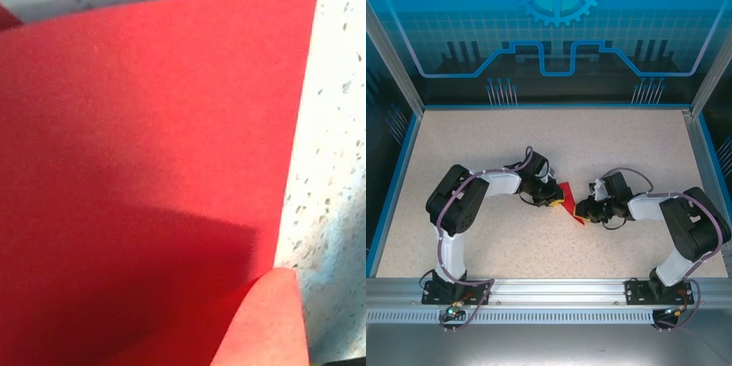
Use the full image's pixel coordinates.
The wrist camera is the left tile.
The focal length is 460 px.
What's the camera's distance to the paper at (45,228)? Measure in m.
0.060
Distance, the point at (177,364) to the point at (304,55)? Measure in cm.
6.2
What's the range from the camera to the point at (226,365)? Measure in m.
0.100
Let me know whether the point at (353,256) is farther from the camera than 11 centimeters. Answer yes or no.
Yes
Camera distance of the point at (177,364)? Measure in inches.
3.0
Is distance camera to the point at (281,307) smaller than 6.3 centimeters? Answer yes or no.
No
